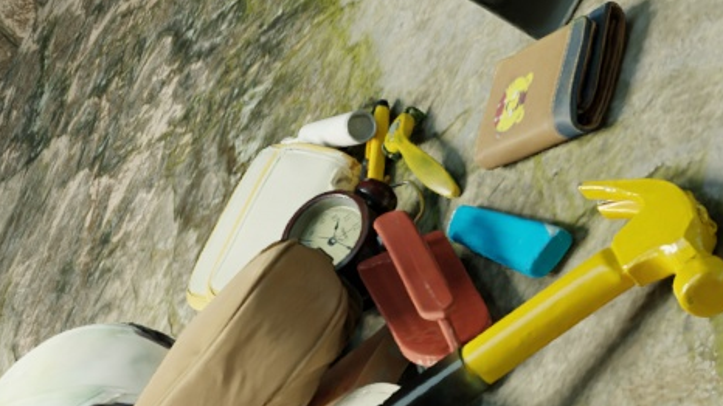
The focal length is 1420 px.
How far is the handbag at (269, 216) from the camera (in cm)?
114.8
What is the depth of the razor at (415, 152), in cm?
104.8
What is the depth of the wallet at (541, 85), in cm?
91.6
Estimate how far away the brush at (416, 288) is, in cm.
89.5
